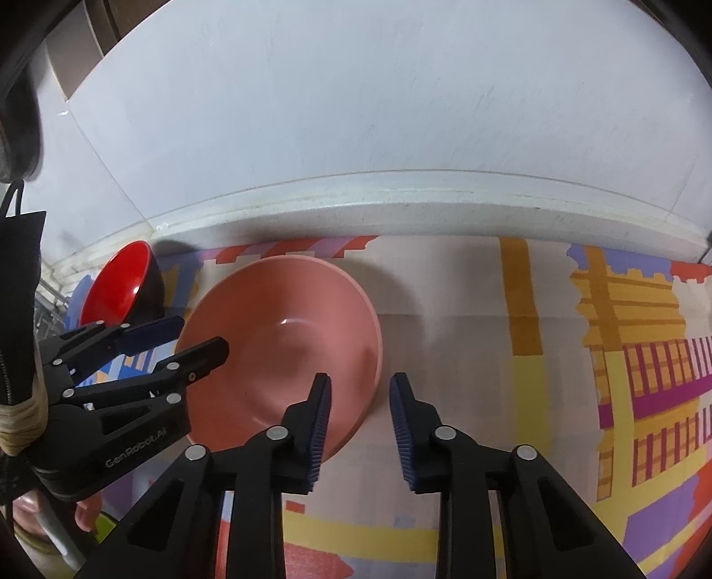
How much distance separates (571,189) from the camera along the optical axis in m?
0.163

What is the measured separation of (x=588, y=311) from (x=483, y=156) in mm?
143

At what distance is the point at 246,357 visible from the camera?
171mm

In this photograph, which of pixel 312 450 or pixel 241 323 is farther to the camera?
pixel 241 323

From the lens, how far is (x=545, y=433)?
0.413 feet

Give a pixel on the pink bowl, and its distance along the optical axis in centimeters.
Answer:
(284,343), 17.4 centimeters

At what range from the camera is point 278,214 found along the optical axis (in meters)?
0.215

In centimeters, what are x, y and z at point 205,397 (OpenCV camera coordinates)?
(-9.2, 6.4, 14.2)

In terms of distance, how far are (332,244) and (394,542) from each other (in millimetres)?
216

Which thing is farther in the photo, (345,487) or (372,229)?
(372,229)

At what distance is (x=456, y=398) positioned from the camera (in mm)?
152

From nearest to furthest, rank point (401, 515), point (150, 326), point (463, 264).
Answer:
point (401, 515)
point (150, 326)
point (463, 264)

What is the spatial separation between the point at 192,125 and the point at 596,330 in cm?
34.4

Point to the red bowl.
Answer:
(116, 285)

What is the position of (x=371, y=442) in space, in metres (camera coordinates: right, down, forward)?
(0.009, 0.091, 0.146)

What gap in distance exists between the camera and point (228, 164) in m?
0.188

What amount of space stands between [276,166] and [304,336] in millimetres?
129

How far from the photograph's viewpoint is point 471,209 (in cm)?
18.8

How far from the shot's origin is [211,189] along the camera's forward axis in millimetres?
209
